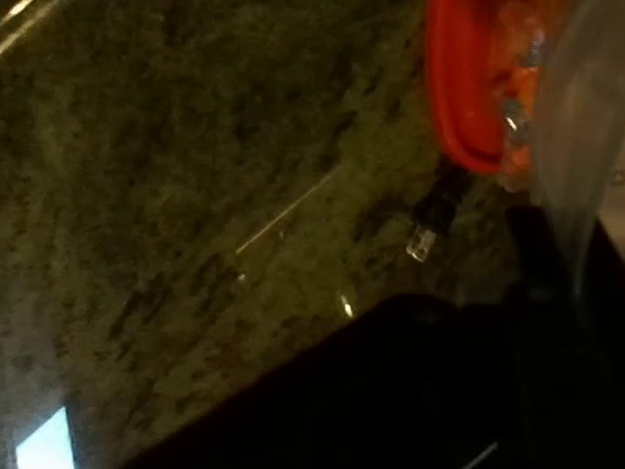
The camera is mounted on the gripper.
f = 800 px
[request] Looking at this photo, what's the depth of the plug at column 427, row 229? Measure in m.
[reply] The depth is 0.468 metres.
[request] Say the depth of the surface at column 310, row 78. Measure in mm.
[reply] Close to 380 millimetres.
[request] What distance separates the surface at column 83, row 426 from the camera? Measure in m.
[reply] 0.454 metres from the camera.
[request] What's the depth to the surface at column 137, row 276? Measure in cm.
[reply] Approximately 41.1 centimetres.
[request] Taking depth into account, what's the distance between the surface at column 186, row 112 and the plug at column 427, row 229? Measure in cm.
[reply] I'd say 16.9 centimetres.
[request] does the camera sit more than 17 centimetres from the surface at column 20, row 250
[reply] Yep
